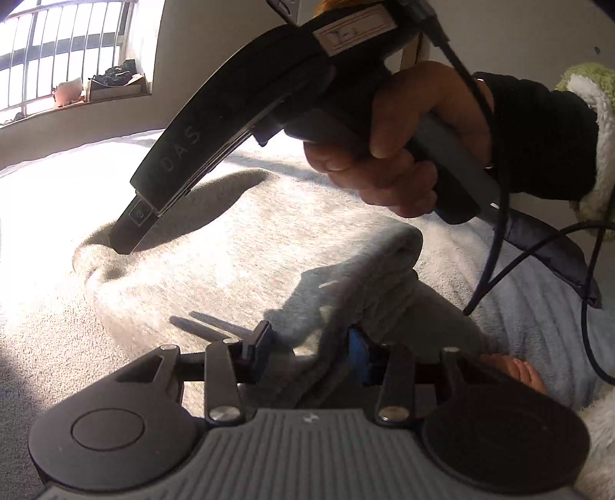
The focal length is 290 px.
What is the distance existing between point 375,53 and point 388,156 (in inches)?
1.92

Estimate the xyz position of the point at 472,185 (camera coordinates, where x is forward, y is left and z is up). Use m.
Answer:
(0.140, -0.091, 0.043)

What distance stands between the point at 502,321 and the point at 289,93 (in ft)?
0.950

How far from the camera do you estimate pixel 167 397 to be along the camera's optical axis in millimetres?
62

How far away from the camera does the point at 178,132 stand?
9.9 centimetres

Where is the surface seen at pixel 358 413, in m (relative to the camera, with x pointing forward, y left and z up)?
(0.061, -0.011, -0.036)

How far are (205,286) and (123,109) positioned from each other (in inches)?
64.91

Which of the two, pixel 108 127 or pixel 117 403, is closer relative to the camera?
pixel 117 403

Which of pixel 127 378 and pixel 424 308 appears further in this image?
pixel 424 308

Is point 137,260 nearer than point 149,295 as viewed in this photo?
No

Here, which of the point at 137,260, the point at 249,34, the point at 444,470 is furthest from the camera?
the point at 249,34

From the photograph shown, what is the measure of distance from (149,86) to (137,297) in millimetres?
1730

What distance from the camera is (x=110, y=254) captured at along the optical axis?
195mm

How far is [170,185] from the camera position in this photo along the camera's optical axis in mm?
112

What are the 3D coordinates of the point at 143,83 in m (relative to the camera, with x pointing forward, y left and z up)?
(1.270, 1.014, 1.086)

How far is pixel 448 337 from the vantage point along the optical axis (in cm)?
22.4

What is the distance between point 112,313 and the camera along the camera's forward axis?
0.490ft

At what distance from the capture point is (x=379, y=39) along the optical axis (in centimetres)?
9.3

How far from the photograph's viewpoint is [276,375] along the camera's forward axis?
121 mm

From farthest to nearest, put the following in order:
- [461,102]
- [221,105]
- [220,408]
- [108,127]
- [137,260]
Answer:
[108,127] > [137,260] > [461,102] > [221,105] > [220,408]

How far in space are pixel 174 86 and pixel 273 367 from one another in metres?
1.804

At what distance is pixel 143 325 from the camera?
14.0 centimetres

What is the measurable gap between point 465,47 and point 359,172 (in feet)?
6.088
